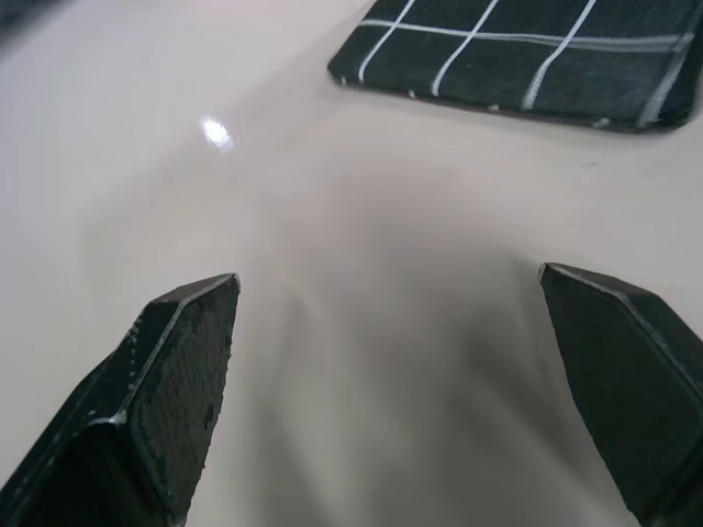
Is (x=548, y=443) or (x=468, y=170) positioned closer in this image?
(x=548, y=443)

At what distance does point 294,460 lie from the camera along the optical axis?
109 mm

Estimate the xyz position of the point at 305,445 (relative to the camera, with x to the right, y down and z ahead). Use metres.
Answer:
(-0.012, 0.046, 0.110)

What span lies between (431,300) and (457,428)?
0.033 meters

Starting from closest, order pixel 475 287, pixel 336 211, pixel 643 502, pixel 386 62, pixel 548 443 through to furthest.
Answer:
pixel 643 502, pixel 548 443, pixel 475 287, pixel 336 211, pixel 386 62

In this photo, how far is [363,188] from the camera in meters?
0.145

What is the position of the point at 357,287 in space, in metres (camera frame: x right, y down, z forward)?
(0.002, 0.006, 0.127)

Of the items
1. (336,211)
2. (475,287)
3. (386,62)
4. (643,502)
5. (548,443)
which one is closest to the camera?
(643,502)

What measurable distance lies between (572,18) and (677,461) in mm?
136

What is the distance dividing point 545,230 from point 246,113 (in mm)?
144

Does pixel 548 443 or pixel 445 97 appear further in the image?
pixel 445 97

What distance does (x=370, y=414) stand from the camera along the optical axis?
0.353 feet

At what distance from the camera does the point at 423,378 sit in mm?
106

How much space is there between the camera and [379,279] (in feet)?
0.410

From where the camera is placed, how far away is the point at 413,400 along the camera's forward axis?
10.5 cm

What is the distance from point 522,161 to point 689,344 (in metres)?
0.075

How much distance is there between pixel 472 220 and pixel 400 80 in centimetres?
7.1

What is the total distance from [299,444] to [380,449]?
0.87 inches

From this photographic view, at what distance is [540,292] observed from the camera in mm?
104

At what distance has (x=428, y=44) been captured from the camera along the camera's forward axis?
16.4 centimetres

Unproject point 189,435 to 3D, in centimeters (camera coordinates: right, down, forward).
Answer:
(-2.6, 2.7, 6.9)

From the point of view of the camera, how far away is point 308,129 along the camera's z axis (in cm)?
17.3

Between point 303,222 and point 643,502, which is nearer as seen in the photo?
point 643,502
